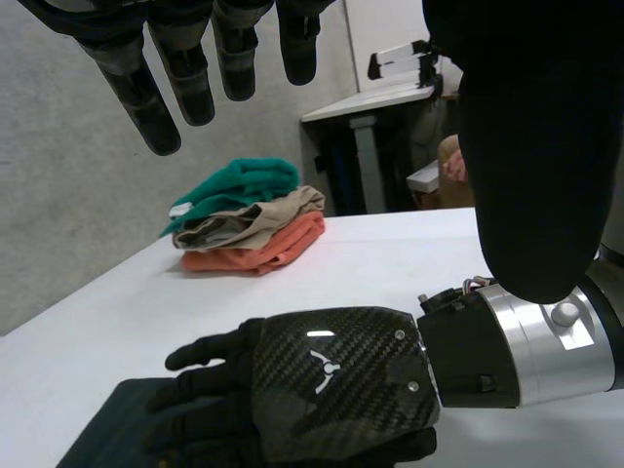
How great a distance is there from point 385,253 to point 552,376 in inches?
16.49

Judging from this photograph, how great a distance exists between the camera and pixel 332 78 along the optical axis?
2.231 meters

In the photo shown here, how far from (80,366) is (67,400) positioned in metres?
0.067

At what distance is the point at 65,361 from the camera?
1.672ft

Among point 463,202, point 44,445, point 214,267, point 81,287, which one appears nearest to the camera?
point 44,445

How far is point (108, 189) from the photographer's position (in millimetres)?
835

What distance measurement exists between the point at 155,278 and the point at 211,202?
21.7 centimetres

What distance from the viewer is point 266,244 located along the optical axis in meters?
0.606

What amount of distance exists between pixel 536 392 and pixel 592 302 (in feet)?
0.170

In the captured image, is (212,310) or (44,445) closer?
(44,445)

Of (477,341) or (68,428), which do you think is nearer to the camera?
(477,341)

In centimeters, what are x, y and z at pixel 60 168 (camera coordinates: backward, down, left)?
(-74.0, -13.5, 49.1)

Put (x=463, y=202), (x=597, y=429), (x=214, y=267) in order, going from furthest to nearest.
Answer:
(x=463, y=202) > (x=214, y=267) > (x=597, y=429)

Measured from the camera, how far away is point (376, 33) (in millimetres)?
2302

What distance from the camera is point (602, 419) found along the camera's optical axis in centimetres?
27.4

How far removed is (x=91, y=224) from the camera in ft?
2.598

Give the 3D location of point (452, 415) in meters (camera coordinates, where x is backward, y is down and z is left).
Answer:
(-0.307, 0.145, -0.113)

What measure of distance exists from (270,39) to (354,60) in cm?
105.4

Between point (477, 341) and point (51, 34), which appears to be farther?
point (51, 34)

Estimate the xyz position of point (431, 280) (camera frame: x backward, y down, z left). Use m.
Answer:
(-0.496, 0.056, -0.154)

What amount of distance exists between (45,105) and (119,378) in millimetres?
570

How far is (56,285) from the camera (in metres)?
0.719

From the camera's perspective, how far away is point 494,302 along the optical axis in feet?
0.650
